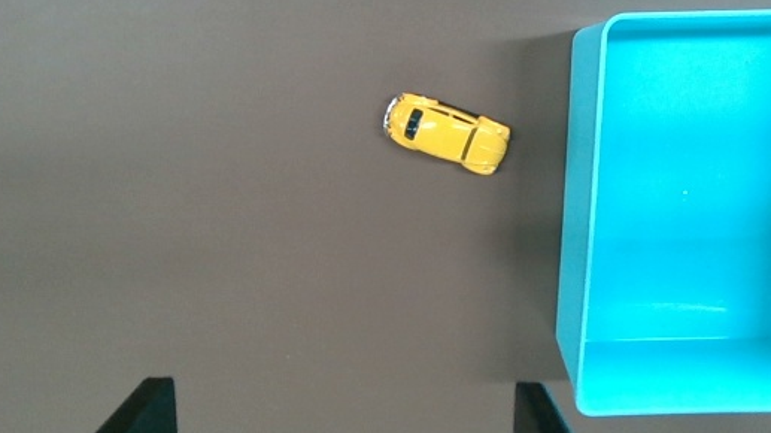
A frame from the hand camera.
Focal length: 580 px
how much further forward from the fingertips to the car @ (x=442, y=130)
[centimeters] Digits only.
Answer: 32.9
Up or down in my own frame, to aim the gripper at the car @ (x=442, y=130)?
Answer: up
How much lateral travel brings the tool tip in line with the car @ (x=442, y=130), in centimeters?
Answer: right: 5.9
